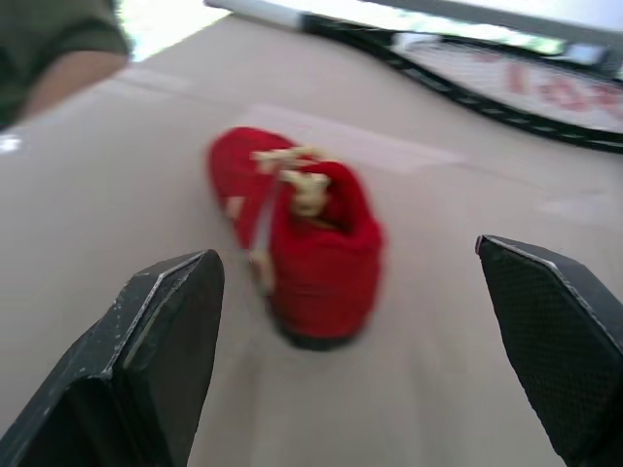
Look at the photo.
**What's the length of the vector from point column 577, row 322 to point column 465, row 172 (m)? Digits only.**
0.260

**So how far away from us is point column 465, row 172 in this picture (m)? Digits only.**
0.305

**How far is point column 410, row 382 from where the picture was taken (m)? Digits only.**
0.166

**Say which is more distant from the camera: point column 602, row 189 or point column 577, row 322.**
point column 602, row 189

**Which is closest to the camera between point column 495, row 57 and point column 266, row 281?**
point column 266, row 281

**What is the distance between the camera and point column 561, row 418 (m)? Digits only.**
0.068

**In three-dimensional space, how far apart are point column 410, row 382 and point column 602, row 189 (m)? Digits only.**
0.266

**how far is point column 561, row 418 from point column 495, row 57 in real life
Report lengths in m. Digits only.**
0.527

